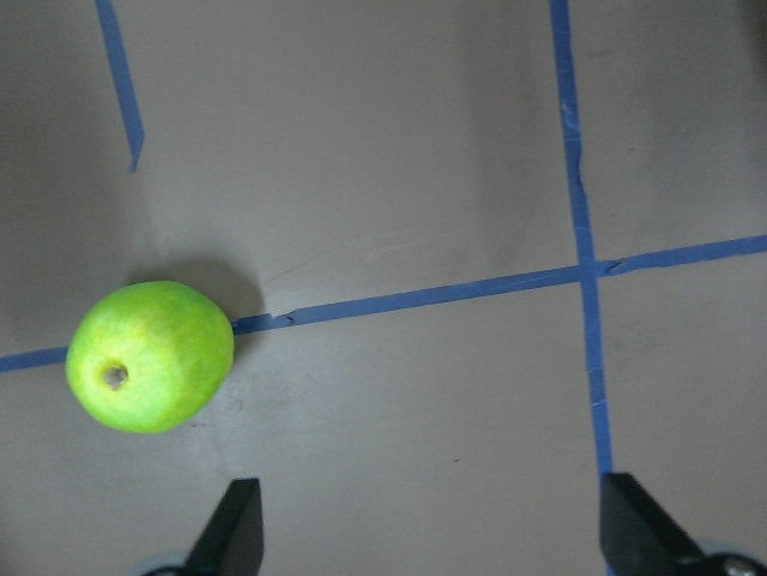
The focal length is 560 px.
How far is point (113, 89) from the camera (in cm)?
30.7
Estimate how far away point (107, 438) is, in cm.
35.2
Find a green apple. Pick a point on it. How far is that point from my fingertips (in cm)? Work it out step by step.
Where the fingertips would meet: pixel (426, 489), depth: about 16.0 cm
Green apple: pixel (150, 354), depth: about 27.0 cm
Ahead = object depth - fingertip depth = 27.0 - 16.0 = 11.0 cm
Right of the fingertips: about -12.6 cm
Down from the fingertips: about -2.5 cm
Total distance = sqrt(ahead^2 + right^2 + down^2) = sqrt(11.0^2 + (-12.6)^2 + (-2.5)^2) = 16.9 cm
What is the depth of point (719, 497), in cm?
36.0
